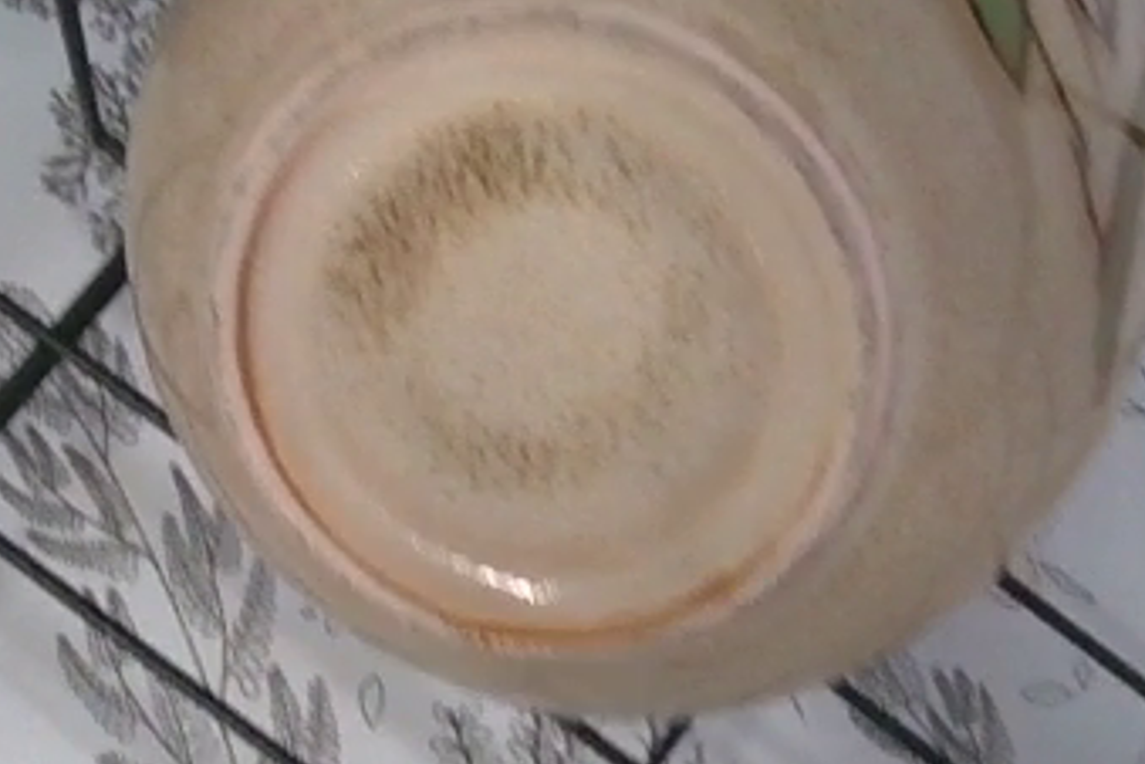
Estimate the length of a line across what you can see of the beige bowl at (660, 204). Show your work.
Actual size ≈ 9.1 cm
Edge pixels: (167, 21), (1138, 355)
Apparent size = √((1138 - 167)² + (355 - 21)²) = 1027 px
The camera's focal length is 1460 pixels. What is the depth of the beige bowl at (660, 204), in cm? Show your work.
Distance = focal length × actual size / apparent size = 1460 × 9.1 / 1027 = 12.9 cm
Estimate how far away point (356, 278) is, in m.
0.129
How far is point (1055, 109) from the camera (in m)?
0.117
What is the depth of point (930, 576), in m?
0.127
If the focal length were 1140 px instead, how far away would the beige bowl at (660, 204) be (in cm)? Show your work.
Distance = focal length × actual size / apparent size = 1140 × 9.1 / 1027 = 10.1 cm
